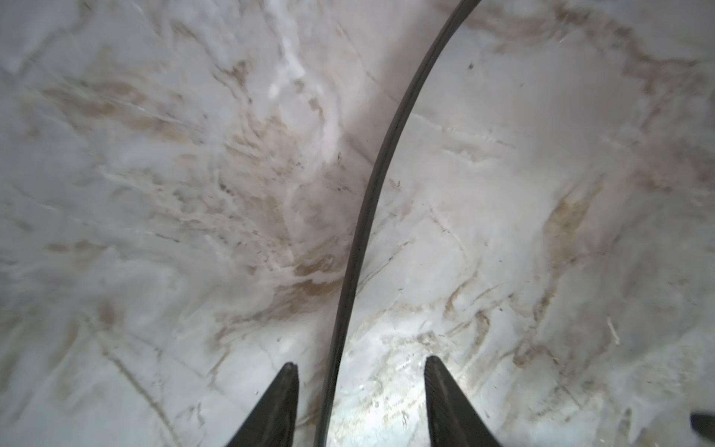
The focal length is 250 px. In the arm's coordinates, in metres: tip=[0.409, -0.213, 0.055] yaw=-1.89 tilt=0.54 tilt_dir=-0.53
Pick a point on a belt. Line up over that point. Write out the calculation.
Belt: pixel (371, 193)
Going straight down, the gripper lands at: (344, 337)
Gap right in the picture ≈ 0.014 m
Gap up in the picture ≈ 0.073 m
Picture right, in the arm's axes = (cos(yaw), sin(yaw)) = (cos(-1.89), sin(-1.89)) = (-0.314, -0.949)
Picture up, in the arm's axes = (-sin(yaw), cos(yaw)) = (0.949, -0.314)
Move = gap right × picture right + gap up × picture up = 0.014 × (-0.314, -0.949) + 0.073 × (0.949, -0.314) = (0.065, -0.036) m
Target = tip + move = (0.409, -0.213) + (0.065, -0.036) = (0.474, -0.249) m
Length of the move = √(0.065² + (-0.036)²) = 0.074 m
Lined up before the move (within 0.02 m)? 0.074 ≥ 0.02, so no
